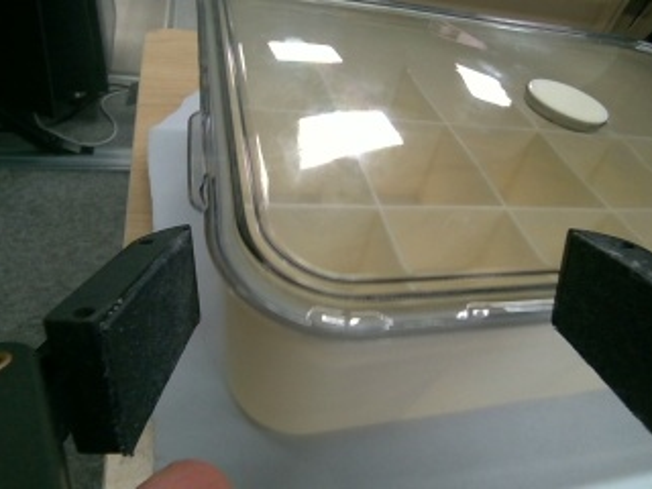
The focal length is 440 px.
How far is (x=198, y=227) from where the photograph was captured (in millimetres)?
211

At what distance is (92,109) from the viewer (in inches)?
52.07

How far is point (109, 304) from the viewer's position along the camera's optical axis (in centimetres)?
6.7

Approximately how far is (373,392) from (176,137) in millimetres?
191

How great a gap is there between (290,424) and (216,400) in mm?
29

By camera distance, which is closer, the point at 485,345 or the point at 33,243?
the point at 485,345

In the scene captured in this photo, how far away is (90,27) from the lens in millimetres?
1148

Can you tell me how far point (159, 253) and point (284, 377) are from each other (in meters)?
0.052

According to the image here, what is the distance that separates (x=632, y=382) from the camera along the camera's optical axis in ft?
0.251

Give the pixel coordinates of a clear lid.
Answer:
(430,161)

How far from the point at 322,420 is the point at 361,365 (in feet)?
0.129

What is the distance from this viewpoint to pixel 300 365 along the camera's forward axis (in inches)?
4.32

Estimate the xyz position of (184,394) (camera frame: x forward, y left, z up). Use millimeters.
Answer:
(153, 49, -52)

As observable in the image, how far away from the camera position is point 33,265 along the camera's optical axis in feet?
3.064

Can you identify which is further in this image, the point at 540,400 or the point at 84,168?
the point at 84,168

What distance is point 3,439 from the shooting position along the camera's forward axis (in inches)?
1.95

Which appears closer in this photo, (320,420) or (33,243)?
(320,420)

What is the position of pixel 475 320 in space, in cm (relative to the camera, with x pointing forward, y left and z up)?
(10.4, -3.5, -1.8)
